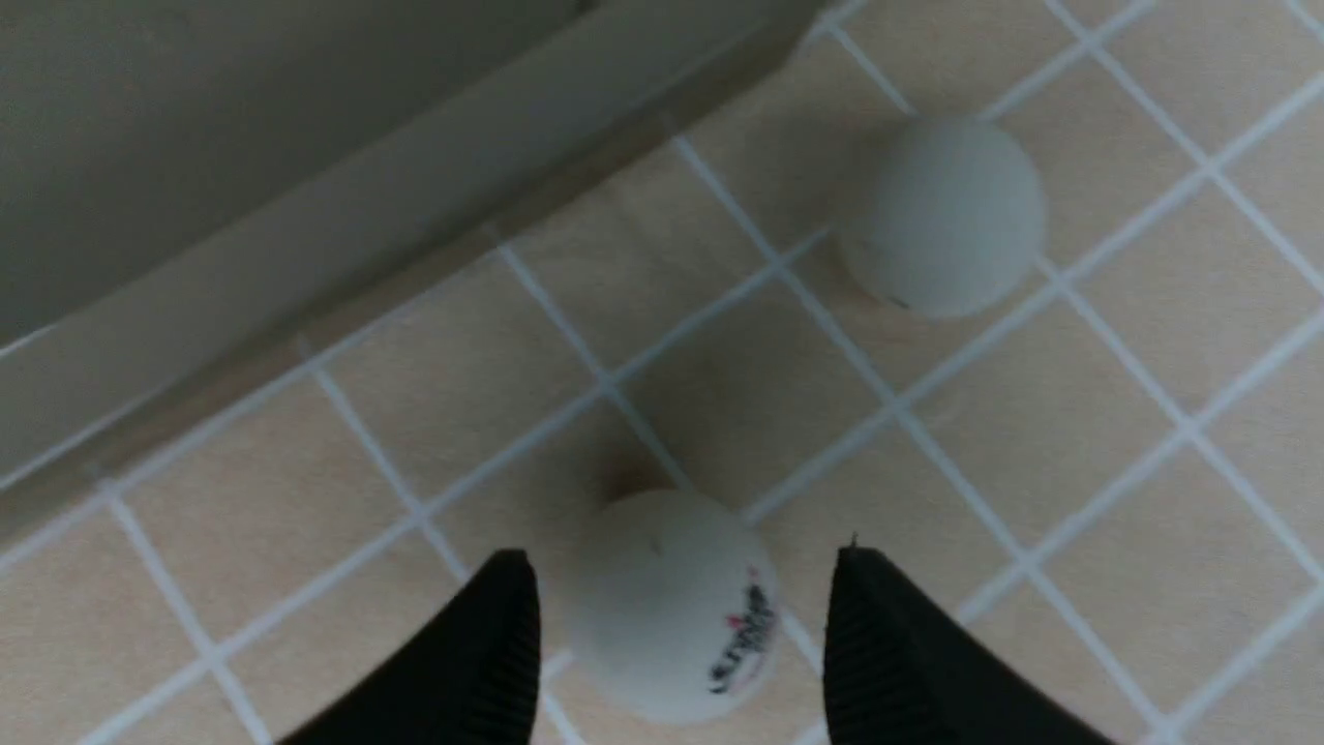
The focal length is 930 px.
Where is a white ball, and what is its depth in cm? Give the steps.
Pixel: (673, 586)
Endpoints: (570, 601), (776, 613)
Apparent size = sqrt((776 - 570)**2 + (613 - 601)**2) = 206 px
Physical size ~ 3.5 cm
Distance from the camera = focal length * physical size / apparent size = 930 * 3.5 / 206 = 15.8 cm
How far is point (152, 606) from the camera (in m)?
0.182
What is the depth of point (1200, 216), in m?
0.213
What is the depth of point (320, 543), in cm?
18.6
